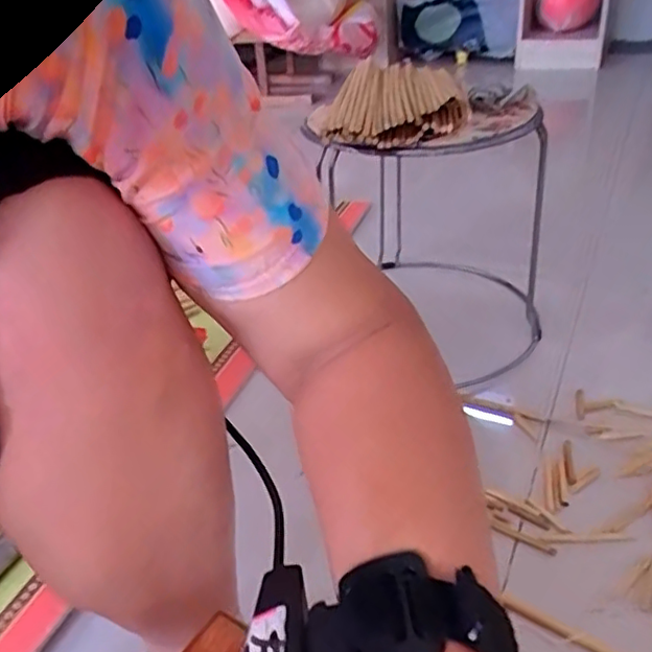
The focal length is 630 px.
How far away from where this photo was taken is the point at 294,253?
10.01 inches

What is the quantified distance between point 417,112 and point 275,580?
52.6 centimetres

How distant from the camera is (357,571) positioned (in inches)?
8.76

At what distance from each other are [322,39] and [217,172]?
1854 millimetres

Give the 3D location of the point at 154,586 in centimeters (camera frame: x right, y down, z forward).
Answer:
(-9.2, 13.9, 33.8)

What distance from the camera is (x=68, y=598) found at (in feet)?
1.05

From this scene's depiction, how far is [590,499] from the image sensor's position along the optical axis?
68.1 cm

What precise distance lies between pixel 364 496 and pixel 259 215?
0.376 feet

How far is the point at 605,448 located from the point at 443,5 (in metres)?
1.76

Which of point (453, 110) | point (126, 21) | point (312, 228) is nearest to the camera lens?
point (126, 21)

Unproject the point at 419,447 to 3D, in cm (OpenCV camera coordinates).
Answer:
(3.8, 4.9, 25.5)

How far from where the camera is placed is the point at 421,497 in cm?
24.2

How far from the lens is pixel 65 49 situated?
0.605 feet

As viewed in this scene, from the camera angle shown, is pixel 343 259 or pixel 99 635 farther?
pixel 99 635

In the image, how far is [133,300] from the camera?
0.23 meters

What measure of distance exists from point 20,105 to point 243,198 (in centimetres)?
8.0

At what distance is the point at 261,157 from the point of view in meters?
0.24

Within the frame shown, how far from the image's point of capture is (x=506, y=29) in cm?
198.3

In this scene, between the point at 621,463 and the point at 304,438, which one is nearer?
the point at 304,438

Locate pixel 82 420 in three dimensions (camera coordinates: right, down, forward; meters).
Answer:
(-0.092, 0.036, 0.239)

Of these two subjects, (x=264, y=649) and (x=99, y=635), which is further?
(x=99, y=635)

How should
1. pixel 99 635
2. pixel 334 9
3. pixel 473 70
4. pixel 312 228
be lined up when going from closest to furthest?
pixel 312 228, pixel 99 635, pixel 334 9, pixel 473 70

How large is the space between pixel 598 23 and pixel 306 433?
191.2 cm
